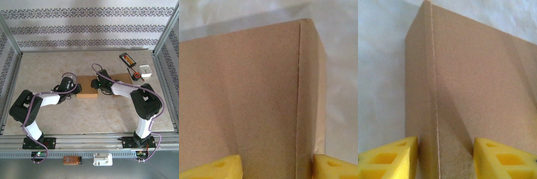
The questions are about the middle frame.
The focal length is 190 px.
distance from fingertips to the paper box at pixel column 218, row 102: 5 cm
